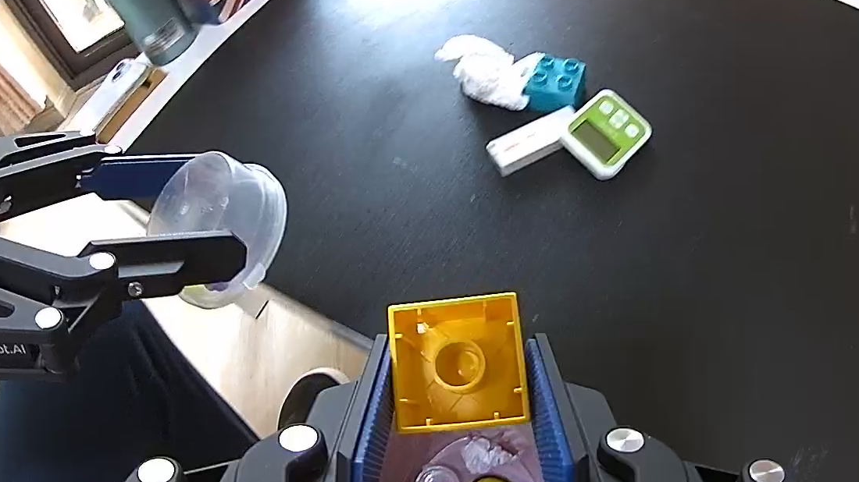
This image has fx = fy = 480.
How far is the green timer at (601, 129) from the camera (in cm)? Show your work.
Actual span ≈ 3.9 cm
Opposite edges: (579, 109), (630, 156)
Apparent span = √((630 − 579)² + (156 − 109)²) = 69 px
Distance from the camera = focal length × actual span / apparent span = 480 × 3.9 / 69 = 27.1 cm
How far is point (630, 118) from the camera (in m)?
0.261
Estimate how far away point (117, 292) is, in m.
0.111
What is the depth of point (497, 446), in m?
0.581
